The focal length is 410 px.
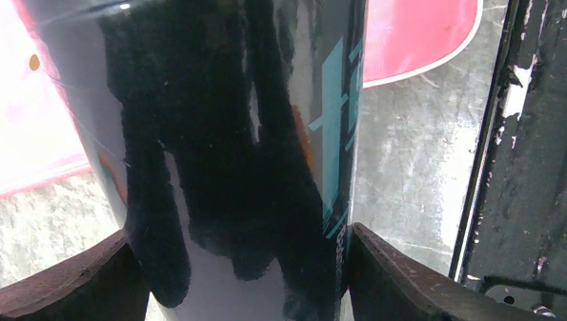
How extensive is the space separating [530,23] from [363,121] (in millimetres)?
109

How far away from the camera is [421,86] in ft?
0.851

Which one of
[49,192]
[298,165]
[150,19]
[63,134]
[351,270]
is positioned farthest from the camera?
[49,192]

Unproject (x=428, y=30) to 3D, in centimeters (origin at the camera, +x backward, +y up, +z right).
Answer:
(-23.6, 7.2, 8.1)

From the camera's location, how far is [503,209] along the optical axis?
260mm

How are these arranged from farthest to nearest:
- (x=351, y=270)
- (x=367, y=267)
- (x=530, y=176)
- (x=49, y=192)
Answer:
1. (x=49, y=192)
2. (x=530, y=176)
3. (x=351, y=270)
4. (x=367, y=267)

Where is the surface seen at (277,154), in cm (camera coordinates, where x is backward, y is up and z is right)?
(-8.5, 0.1, -0.1)

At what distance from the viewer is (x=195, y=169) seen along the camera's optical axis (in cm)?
8.3

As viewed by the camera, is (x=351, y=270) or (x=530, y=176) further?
(x=530, y=176)

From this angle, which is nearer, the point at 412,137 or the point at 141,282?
the point at 141,282

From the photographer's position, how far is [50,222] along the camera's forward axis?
1.037 ft

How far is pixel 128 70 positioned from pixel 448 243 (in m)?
0.250

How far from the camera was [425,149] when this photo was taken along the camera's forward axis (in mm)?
264

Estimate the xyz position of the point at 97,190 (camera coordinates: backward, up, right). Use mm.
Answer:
(-306, -22, -141)

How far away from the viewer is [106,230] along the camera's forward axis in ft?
1.015

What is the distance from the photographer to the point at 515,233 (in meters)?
0.261

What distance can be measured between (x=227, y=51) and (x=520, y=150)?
240 millimetres

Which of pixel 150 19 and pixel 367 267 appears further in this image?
pixel 367 267

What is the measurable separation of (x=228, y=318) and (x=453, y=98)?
0.672 ft

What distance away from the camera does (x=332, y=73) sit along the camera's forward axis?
83 mm

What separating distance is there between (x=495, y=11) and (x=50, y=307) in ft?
0.876

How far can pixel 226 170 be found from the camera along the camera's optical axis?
0.276ft
